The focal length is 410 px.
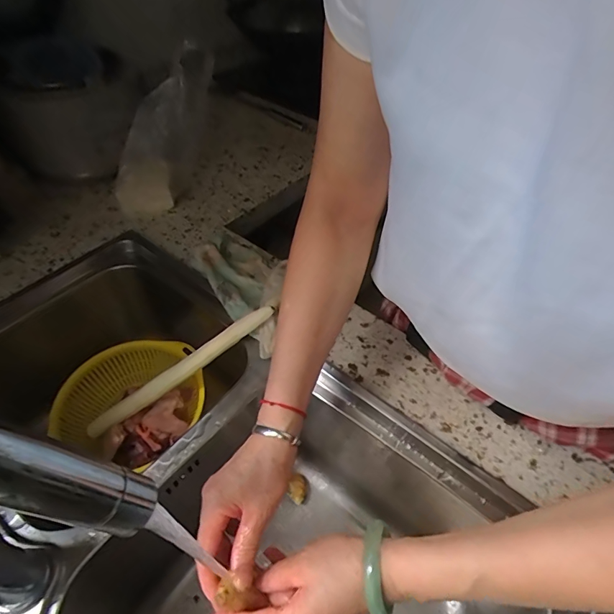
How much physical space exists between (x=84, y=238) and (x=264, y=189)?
0.32 meters

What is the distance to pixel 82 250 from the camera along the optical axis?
629mm

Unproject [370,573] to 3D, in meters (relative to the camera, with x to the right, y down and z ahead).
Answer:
(0.046, 0.195, 0.296)

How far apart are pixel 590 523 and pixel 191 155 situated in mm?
697

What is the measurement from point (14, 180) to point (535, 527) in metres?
0.89

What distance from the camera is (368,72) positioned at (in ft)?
0.90

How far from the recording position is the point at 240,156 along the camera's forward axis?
2.771ft

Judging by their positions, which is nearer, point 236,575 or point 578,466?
point 236,575

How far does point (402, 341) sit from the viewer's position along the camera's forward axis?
0.54 m

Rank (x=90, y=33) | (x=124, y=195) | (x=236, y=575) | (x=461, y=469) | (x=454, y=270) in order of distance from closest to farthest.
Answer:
(x=454, y=270), (x=236, y=575), (x=461, y=469), (x=124, y=195), (x=90, y=33)

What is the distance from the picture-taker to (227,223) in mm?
693

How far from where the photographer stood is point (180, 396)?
61.8 centimetres

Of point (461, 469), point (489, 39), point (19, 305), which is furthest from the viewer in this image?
point (19, 305)

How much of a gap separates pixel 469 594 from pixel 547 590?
0.155 ft

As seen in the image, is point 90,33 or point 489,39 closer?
point 489,39

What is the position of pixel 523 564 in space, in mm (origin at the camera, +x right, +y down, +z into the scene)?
(138, 164, 259)

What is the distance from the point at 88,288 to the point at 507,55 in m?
0.61

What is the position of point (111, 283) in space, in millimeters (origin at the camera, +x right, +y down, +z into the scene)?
(-306, -37, 634)

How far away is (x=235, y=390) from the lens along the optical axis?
49.6cm

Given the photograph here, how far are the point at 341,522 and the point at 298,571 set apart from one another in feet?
1.02

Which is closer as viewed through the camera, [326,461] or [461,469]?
[461,469]

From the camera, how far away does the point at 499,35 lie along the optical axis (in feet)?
0.60

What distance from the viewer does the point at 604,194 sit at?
16.9cm
